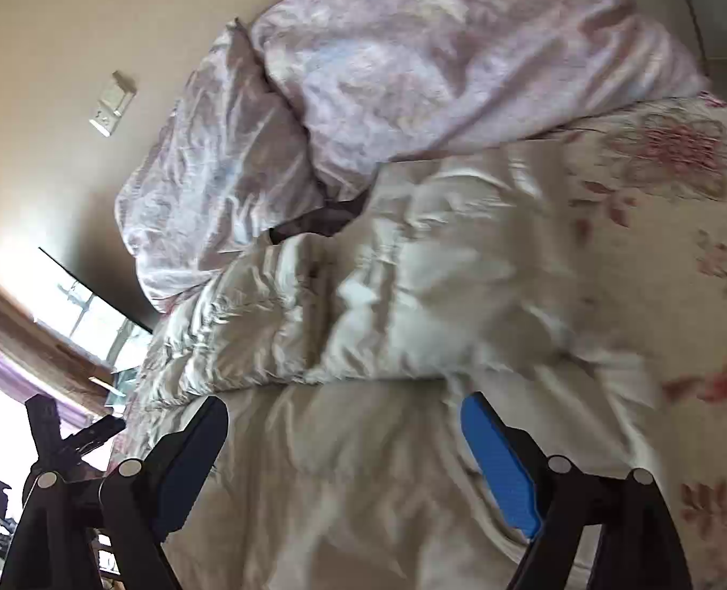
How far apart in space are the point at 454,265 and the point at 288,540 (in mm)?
222

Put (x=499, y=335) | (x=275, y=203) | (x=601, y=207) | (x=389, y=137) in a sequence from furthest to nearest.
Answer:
(x=275, y=203)
(x=389, y=137)
(x=601, y=207)
(x=499, y=335)

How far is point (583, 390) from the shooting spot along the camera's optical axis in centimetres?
13.4

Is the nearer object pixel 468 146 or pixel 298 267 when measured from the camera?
pixel 298 267

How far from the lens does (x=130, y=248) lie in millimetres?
758

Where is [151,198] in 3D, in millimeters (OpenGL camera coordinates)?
(-468, 223, -598)

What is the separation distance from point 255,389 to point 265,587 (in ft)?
0.605

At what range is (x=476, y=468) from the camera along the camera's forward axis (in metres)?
0.150

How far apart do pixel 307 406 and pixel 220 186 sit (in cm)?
43.3

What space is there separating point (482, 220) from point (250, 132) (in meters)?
0.402

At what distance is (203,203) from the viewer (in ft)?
1.807

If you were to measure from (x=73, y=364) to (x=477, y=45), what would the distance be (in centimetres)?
359.2

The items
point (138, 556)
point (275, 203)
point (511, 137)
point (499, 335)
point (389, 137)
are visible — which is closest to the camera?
point (138, 556)

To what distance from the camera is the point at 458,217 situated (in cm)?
21.2

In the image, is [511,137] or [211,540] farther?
[511,137]

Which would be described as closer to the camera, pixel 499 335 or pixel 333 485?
pixel 499 335

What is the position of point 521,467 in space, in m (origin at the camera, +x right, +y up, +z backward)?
(0.042, -0.044, -0.070)

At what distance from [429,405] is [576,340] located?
0.097 meters

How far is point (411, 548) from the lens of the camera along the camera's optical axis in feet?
0.470

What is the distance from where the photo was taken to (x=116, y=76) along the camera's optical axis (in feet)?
1.491

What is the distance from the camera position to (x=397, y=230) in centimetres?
25.7

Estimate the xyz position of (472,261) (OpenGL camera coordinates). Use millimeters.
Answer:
(64, 20, -186)

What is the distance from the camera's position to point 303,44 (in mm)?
345
